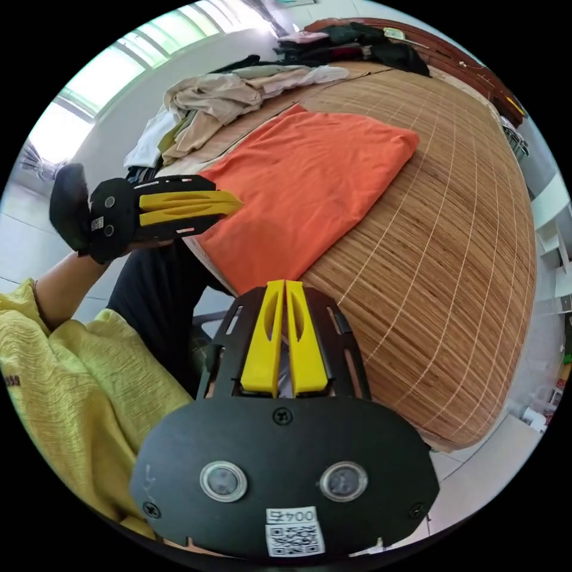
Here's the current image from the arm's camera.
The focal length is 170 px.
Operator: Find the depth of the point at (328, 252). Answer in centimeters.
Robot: 18.1 centimeters.
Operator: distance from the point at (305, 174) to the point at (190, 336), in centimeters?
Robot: 37.5 centimeters.
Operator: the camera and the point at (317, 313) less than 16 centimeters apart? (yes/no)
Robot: Yes.
